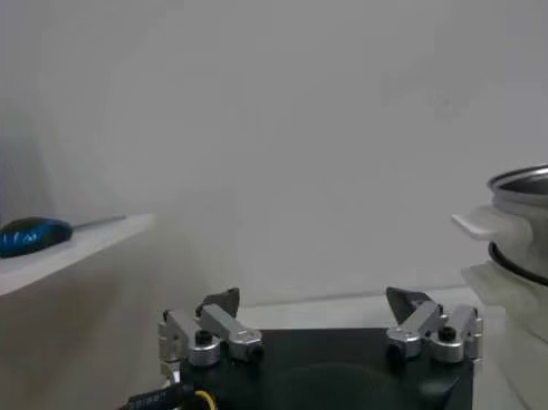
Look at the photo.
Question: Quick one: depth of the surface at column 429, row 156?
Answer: About 62.3cm

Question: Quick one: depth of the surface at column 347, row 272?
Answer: About 67.8cm

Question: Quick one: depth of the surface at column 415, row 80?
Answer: About 61.0cm

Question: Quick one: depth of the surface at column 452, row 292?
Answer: About 62.3cm

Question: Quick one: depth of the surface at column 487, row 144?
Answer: About 60.2cm

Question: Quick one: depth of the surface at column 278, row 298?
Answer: About 71.0cm

